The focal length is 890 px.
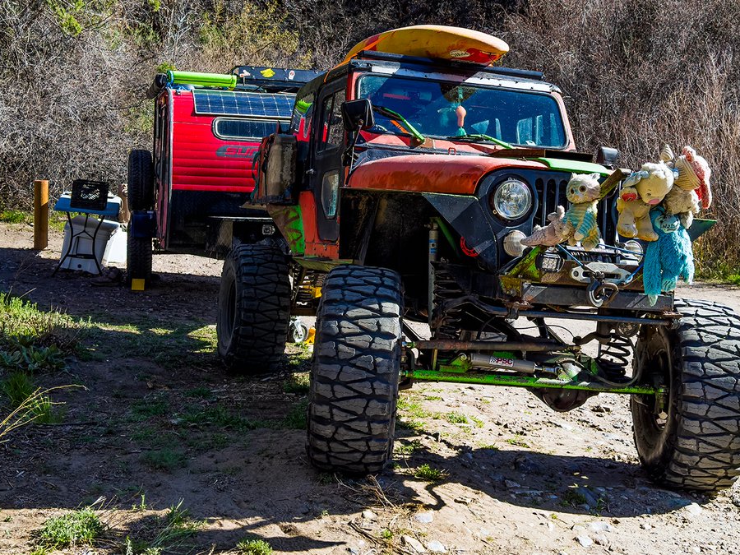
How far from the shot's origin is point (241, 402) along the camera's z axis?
6.08 meters

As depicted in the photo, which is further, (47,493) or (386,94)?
(386,94)

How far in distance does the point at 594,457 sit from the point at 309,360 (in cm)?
287

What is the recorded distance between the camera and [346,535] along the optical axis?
12.5ft

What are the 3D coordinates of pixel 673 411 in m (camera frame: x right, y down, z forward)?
(1.54, 0.68, 4.47)

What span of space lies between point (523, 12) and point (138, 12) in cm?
928

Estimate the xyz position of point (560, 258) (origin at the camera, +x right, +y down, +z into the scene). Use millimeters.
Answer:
(872, -87, 4053)

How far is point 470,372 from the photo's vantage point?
453 centimetres

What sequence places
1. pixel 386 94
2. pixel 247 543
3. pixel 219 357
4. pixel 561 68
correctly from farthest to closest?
pixel 561 68
pixel 219 357
pixel 386 94
pixel 247 543

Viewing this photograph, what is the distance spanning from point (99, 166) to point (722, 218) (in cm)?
1101

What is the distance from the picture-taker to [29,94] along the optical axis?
54.1ft

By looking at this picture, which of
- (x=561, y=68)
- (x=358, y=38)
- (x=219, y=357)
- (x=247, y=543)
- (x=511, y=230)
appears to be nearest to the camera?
(x=247, y=543)

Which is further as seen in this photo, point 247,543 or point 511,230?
point 511,230

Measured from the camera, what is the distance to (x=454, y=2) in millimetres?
22523

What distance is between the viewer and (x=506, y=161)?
14.0 feet

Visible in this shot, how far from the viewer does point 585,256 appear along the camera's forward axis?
4.09 meters

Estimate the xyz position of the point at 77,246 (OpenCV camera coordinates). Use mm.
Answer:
(-3770, -404, 11694)

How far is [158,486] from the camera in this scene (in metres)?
4.33

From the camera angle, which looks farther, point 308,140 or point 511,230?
point 308,140

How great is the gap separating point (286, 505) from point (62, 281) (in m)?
7.84

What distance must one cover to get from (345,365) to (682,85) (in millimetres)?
13083

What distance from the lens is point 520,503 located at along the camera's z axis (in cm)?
436

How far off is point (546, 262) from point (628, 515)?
52.2 inches
